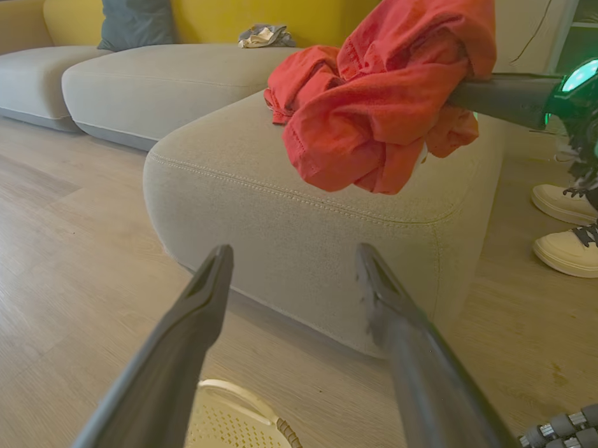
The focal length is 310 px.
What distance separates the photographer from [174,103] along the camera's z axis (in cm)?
101.6

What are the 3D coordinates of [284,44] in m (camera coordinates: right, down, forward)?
(-0.053, -0.673, 1.149)

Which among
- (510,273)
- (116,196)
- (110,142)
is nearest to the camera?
(510,273)

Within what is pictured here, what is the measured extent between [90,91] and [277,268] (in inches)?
49.67

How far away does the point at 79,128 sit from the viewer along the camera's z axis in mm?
1535

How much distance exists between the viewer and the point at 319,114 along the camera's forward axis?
0.204 meters

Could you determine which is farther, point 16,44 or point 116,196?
point 16,44

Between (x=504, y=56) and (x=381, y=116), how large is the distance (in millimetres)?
1646

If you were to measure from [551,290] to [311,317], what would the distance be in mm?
574

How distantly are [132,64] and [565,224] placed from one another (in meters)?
1.523

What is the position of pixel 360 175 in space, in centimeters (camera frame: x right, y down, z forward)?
(4.3, -3.4, 22.0)

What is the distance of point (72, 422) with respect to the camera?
1.652ft

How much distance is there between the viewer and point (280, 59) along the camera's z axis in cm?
99.1

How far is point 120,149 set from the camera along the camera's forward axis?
1396 mm

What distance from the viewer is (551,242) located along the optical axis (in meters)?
0.720

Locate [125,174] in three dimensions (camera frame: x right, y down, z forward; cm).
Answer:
(-66.9, -19.1, 120.2)

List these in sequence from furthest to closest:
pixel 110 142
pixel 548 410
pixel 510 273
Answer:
pixel 110 142 → pixel 510 273 → pixel 548 410

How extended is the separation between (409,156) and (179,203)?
41.9 cm

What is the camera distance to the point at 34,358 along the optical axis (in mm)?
600

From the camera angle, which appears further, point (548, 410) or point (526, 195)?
point (526, 195)

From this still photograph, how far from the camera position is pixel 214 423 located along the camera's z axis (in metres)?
0.441

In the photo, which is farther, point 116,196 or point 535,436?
point 116,196

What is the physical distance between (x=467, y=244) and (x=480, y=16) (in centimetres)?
28.0
